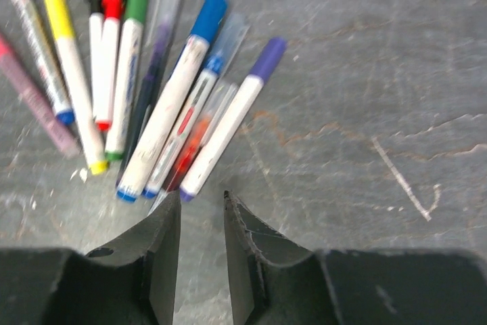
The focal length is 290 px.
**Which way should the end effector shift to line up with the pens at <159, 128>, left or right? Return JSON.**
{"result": "left"}

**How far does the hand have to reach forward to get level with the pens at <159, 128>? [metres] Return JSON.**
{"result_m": 0.052}

